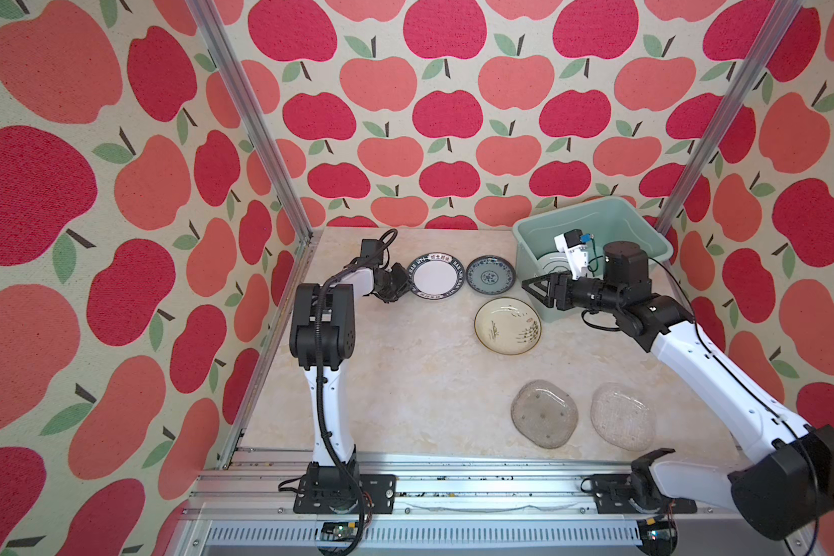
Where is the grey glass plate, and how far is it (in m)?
(544, 413), 0.864 m
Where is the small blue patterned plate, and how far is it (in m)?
(491, 275), 1.116 m
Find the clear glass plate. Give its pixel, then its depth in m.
(622, 415), 0.857 m
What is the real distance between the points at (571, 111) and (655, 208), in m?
0.46
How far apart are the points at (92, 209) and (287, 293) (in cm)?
62.7
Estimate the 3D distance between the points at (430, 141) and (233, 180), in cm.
50.9
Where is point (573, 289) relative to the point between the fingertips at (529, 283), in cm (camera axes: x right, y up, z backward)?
6.5, -0.6, 8.5
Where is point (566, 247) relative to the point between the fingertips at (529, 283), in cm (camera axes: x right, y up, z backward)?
5.6, 7.0, 7.0
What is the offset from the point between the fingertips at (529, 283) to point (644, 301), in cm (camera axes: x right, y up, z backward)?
15.9, -2.2, 15.3
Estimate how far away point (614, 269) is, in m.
0.60
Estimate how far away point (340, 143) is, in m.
1.02
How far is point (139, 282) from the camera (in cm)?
62.5
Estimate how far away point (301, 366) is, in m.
0.60
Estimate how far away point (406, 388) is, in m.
0.91
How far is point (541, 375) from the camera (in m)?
0.92
